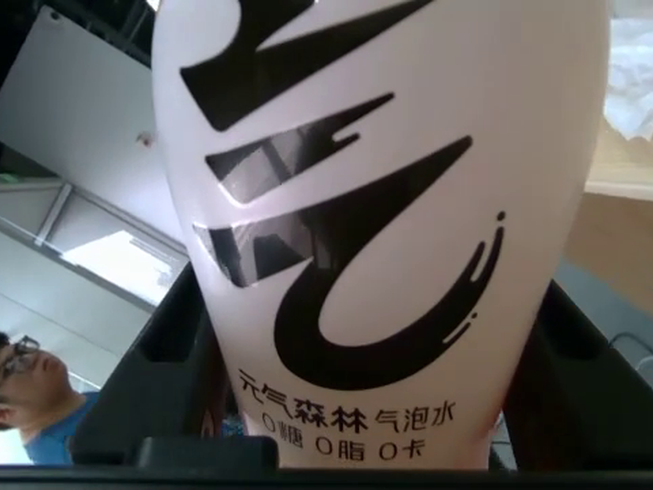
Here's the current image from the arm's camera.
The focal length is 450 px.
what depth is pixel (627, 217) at Approximately 100.3 centimetres.
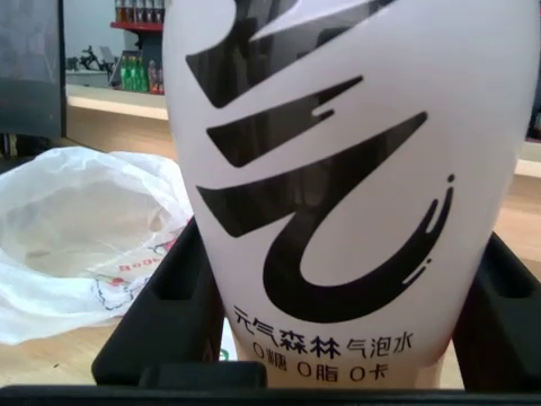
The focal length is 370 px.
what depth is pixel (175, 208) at Approximately 60.0 centimetres.
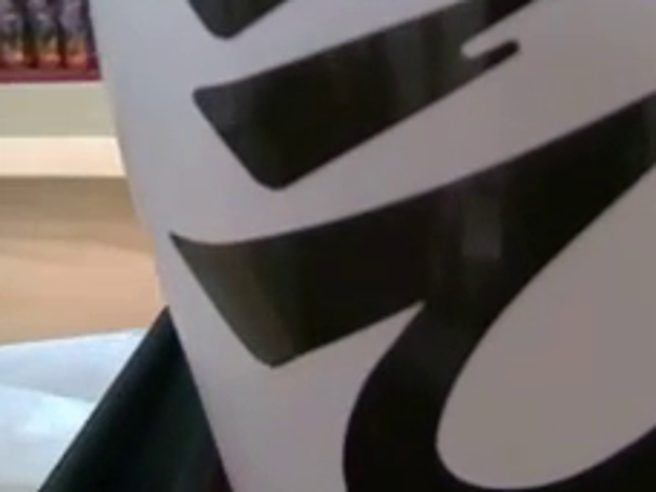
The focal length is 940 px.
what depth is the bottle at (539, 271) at Approximately 6.1 centimetres.
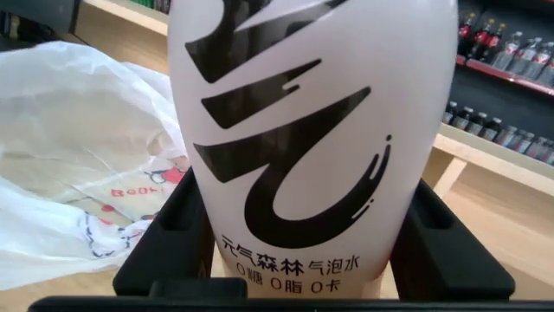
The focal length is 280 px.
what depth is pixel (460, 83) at Approximately 170.5 centimetres.
